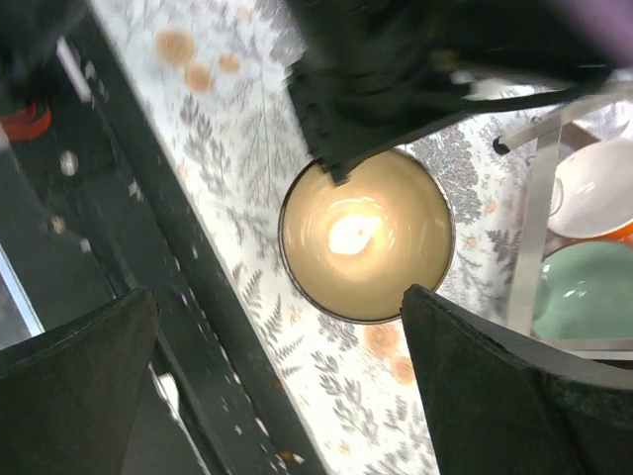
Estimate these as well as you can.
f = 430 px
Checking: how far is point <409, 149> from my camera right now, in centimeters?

50.4cm

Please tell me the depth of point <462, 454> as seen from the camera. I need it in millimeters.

104mm

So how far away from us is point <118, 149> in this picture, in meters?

0.378m

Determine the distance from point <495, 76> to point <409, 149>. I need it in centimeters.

35.8cm

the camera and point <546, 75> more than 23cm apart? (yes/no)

No

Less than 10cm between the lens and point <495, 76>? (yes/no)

No

